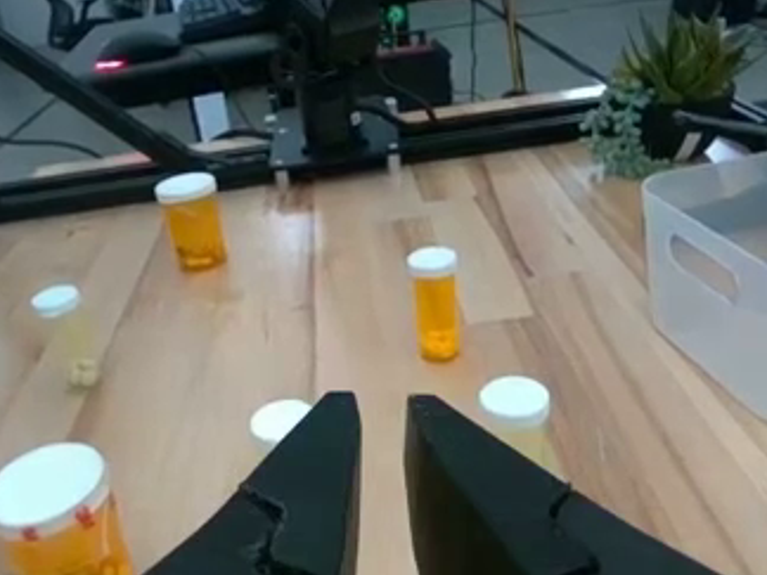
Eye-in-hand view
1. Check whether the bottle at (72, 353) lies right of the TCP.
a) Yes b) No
b
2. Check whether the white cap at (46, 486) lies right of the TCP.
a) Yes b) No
b
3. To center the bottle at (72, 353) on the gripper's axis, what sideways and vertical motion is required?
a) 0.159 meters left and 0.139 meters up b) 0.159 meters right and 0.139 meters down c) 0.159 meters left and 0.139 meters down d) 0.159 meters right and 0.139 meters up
c
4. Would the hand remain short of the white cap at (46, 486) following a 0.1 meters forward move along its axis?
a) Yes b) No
a
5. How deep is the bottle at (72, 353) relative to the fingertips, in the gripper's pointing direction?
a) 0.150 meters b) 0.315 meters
b
